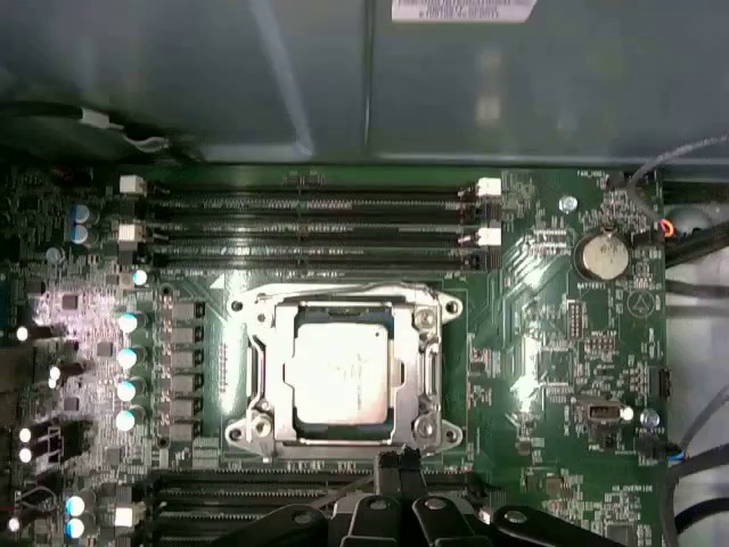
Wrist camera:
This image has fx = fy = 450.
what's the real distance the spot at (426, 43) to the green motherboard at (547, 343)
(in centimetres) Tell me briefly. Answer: Roughly 14 centimetres.
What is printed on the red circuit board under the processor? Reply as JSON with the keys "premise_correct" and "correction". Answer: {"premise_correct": false, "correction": "The circuit board is green, not red."}
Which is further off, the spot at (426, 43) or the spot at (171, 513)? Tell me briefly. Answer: My answer is the spot at (171, 513).
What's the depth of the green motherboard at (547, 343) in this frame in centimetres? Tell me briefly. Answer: Around 20 centimetres.
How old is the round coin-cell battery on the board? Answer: Can't tell from the photo.
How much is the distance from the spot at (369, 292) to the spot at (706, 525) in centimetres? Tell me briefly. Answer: Roughly 19 centimetres in a straight line.
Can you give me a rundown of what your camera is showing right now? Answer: I'm looking down at a green circuit board inside a grey metal case, with a square silver processor held in a metal frame near the middle. There are long dark memory slots above and below it, a round silver battery on the right and cables along the right edge. Black gripper fingers reach in from the bottom of the view.
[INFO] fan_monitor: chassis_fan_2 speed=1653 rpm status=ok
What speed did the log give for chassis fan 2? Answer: The log gave a speed of 1653 rpm for chassis fan 2.
